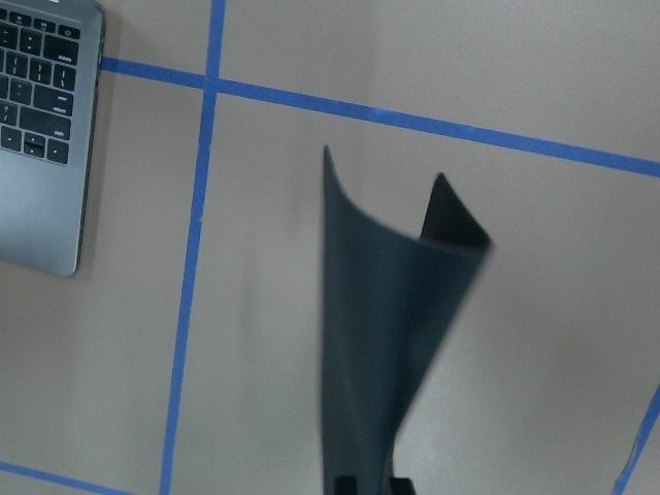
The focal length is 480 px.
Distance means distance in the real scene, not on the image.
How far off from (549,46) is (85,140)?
34.4 cm

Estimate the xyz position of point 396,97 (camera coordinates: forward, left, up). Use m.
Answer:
(0.340, -0.047, 0.106)

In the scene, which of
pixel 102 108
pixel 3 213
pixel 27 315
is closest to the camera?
pixel 102 108

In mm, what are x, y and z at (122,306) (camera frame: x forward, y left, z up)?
(409, 179, -52)

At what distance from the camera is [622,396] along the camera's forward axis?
0.384 meters

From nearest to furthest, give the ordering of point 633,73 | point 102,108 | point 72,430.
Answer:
point 633,73
point 102,108
point 72,430

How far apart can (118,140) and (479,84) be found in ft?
0.898

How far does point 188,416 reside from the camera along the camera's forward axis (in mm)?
433

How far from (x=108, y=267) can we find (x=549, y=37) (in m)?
0.379

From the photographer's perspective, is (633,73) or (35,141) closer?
(633,73)

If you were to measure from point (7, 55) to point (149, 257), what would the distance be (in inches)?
7.16

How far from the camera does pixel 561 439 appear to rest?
40.0cm

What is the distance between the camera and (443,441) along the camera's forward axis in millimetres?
412

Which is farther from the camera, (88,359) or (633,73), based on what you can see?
(88,359)

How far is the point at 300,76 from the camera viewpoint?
13.51 inches

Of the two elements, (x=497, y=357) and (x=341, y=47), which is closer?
(x=341, y=47)

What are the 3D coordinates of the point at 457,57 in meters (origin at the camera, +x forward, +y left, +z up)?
(0.329, -0.088, 0.131)

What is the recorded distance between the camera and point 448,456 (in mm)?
416

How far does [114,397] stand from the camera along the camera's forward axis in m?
0.435

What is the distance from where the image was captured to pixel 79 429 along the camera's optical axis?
1.473 feet

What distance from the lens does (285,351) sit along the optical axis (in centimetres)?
40.5

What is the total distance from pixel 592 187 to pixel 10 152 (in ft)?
1.458

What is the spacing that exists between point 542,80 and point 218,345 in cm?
32.5
